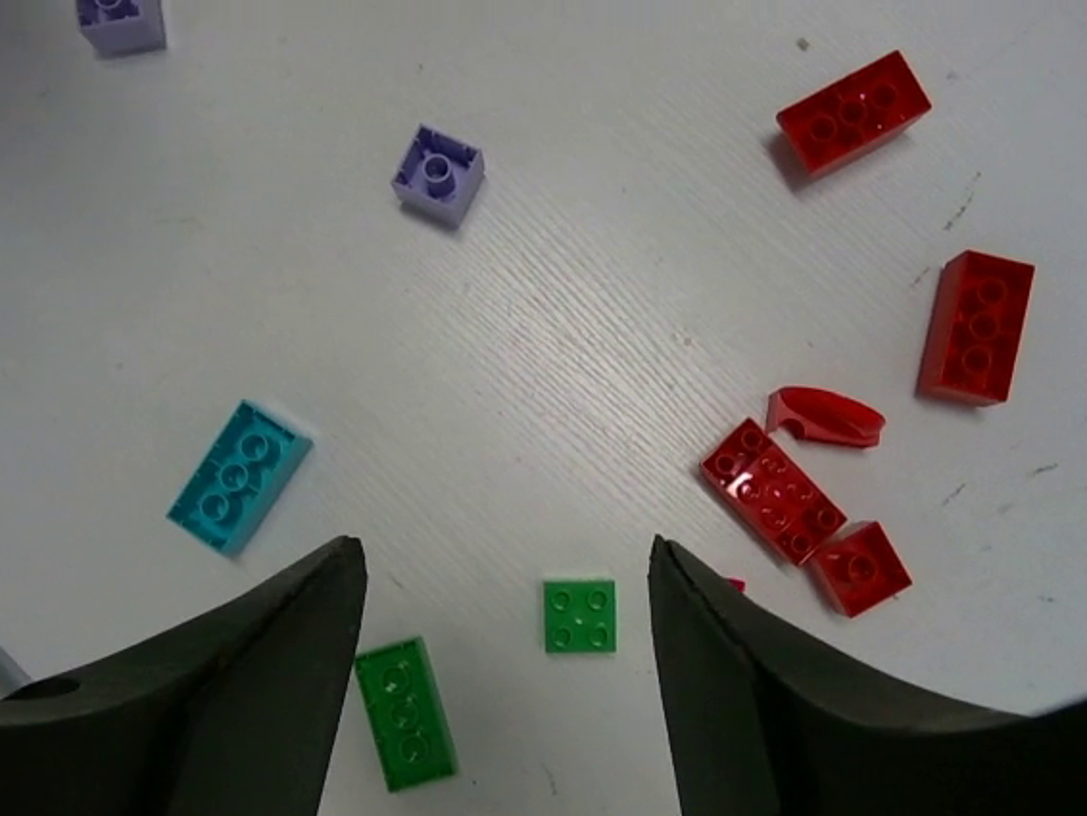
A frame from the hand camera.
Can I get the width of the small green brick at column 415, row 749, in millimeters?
33 mm.
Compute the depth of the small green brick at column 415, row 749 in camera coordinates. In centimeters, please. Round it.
34 cm.
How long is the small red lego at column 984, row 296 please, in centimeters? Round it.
7 cm.
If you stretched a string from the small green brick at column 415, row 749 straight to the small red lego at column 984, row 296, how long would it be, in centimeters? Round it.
33 cm.
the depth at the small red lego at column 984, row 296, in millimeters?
335 mm.
